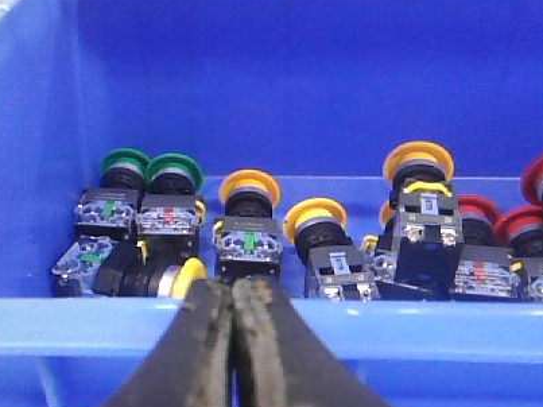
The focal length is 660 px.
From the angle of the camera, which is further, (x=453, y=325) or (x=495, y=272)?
(x=495, y=272)

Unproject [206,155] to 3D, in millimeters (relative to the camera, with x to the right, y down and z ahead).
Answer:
(-45, -34, 461)

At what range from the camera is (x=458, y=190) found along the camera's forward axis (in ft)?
1.53

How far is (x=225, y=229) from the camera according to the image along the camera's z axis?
0.38m

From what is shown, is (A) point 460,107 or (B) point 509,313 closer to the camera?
(B) point 509,313

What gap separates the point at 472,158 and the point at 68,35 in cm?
28.3

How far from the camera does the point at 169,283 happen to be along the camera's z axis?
337 mm

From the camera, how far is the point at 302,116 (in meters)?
0.45

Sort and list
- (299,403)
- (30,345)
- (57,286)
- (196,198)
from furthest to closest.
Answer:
(196,198) → (57,286) → (30,345) → (299,403)

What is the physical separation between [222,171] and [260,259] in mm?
123

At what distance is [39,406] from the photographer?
0.15 meters

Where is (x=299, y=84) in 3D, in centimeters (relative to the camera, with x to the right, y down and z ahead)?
(1.9, -7.9, 43.5)

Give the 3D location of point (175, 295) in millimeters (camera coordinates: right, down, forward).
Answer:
(-48, 46, 332)

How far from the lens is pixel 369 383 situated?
0.15 metres

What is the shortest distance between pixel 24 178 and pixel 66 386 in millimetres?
189

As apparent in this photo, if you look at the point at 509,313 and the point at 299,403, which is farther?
the point at 509,313

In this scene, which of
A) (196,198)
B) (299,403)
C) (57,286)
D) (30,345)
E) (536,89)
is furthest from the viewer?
(536,89)

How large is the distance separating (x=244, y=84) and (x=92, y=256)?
156mm

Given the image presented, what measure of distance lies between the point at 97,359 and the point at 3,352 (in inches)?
0.75

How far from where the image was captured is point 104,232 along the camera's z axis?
374mm

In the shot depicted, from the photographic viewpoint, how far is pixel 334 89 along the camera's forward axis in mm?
439

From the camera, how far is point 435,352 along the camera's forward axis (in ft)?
0.45

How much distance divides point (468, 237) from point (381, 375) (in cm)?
25.6
